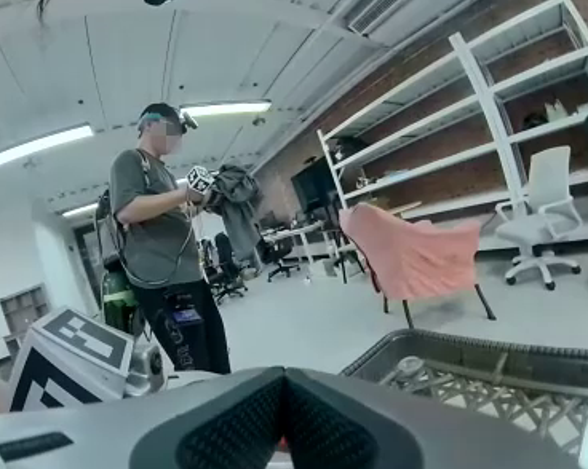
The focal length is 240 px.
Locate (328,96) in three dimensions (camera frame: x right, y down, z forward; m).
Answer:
(0.491, -1.953, 3.159)

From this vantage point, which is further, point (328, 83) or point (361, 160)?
point (328, 83)

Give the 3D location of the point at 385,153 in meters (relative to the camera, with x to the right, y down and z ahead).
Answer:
(1.089, -0.960, 2.715)

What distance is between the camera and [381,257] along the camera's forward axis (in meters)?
1.19

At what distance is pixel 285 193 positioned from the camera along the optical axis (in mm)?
4669

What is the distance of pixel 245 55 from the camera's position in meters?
2.10

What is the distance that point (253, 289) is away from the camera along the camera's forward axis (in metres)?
3.62

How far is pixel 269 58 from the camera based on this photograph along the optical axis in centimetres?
225.8

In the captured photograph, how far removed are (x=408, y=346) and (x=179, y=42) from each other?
2490 mm

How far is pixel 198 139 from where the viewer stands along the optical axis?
3509 mm

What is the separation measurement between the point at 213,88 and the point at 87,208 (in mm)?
2895

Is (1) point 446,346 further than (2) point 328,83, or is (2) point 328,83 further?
(2) point 328,83

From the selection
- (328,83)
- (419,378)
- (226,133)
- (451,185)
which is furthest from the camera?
(226,133)

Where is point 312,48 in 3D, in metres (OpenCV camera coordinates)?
(0.211, -2.031, 2.282)

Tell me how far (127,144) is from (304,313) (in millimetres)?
3090

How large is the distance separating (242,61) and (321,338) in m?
2.68

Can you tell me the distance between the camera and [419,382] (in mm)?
247

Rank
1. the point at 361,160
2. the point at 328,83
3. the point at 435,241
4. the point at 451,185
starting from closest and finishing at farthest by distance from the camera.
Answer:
the point at 435,241
the point at 451,185
the point at 361,160
the point at 328,83

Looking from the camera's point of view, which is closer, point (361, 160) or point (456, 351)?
point (456, 351)

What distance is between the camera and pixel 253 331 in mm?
2049

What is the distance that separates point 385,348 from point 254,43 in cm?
265.8

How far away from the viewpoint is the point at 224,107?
234.8 cm

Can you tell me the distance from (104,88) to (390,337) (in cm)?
277.6
